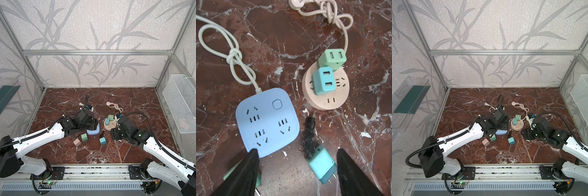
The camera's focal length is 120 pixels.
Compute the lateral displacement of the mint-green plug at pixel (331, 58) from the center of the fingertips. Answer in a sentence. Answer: Seen from the wrist camera, the mint-green plug at pixel (331, 58) is offset from the fingertips by 6.2 centimeters right.
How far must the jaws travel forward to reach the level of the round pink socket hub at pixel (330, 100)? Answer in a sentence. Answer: The remaining forward travel before the fingers are even with the round pink socket hub at pixel (330, 100) is 15.1 centimeters.
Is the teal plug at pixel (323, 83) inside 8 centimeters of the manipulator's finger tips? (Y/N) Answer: N
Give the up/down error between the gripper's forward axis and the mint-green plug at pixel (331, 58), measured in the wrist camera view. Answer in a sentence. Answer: According to the wrist camera, the mint-green plug at pixel (331, 58) sits relative to the claw's center line at 3.1 centimeters up.
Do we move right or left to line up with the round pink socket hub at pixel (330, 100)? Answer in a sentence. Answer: To grasp the round pink socket hub at pixel (330, 100), the jaws have to slide right.
